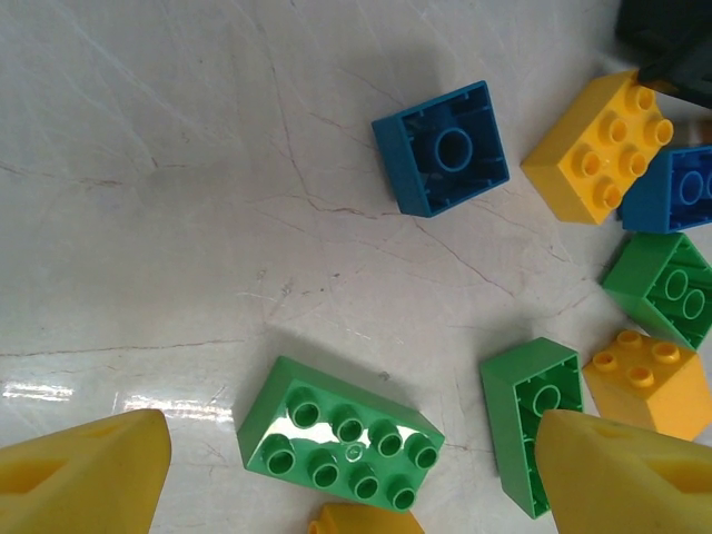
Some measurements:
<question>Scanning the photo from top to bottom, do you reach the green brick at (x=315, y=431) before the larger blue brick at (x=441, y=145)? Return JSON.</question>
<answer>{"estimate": "no"}</answer>
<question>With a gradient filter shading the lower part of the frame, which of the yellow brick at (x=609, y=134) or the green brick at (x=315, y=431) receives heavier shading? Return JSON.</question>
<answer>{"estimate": "the green brick"}</answer>
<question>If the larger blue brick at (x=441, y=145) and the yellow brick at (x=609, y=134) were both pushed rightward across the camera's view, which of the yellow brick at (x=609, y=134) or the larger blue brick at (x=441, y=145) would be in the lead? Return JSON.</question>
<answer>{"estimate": "the yellow brick"}</answer>
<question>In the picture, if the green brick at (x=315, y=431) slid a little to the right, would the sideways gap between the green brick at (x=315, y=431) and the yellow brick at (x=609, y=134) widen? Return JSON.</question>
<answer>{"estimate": "no"}</answer>
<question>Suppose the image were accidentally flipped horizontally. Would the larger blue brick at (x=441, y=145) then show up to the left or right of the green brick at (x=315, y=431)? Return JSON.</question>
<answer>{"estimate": "left"}</answer>
